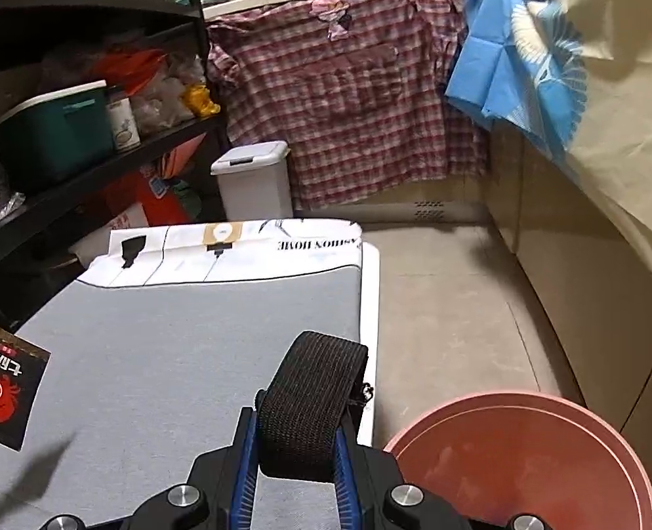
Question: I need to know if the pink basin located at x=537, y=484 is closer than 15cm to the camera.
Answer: no

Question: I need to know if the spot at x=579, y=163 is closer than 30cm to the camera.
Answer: no

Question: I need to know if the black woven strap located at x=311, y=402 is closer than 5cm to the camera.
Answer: no

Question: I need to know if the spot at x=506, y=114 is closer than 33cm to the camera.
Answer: no

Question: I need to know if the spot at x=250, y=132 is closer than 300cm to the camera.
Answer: yes

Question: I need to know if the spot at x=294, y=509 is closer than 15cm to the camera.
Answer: no

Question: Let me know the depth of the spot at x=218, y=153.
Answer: 127.1cm

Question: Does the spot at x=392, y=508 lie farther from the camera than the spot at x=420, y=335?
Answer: no

